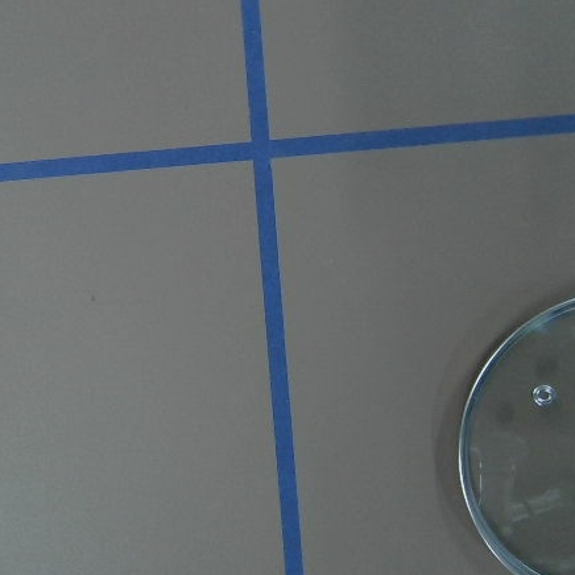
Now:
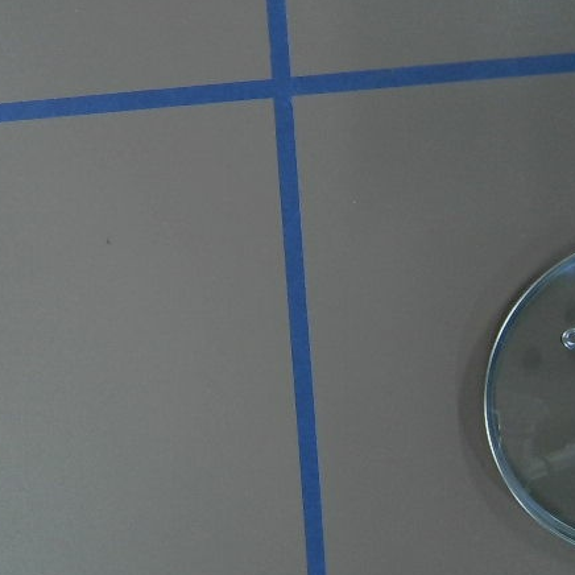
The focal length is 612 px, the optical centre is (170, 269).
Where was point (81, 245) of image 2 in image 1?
[66, 302]
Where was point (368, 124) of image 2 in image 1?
[344, 185]
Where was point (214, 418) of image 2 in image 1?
[197, 471]
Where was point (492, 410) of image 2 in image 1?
[466, 463]
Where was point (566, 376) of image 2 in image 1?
[538, 428]
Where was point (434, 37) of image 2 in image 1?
[407, 102]
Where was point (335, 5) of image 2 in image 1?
[312, 71]
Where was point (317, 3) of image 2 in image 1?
[294, 69]
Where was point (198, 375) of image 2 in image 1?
[181, 428]
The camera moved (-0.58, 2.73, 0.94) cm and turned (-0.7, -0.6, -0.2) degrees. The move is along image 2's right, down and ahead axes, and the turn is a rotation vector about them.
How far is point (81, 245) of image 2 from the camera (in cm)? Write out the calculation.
Same point in image 1: (66, 302)
Lens distortion: small
Without the rotation = (66, 302) rotated by (0.7, 0.6, 0.2) degrees = (73, 294)
Parallax in y = 294 - 245 = 49 px
Pixels from centre = 294 - 269 = 25 px
Depth = (focal length × move down - pixels from centre × move ahead) / parallax = (612 × 2.73 - 25 × 0.94) / 49 = (1670.76 - 23.5) / 49 = 1647.26 / 49 = 33.6 cm
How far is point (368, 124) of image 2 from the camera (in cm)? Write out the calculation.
Same point in image 1: (344, 185)
Lens distortion: small
Without the rotation = (344, 185) rotated by (0.7, 0.6, 0.2) degrees = (352, 178)
Parallax in y = 178 - 124 = 54 px
Pixels from centre = 178 - 269 = -91 px
Depth = (focal length × move down - pixels from centre × move ahead) / parallax = (612 × 2.73 - (-91) × 0.94) / 54 = (1670.76 - (-85.54)) / 54 = 1756.3 / 54 = 32.5 cm
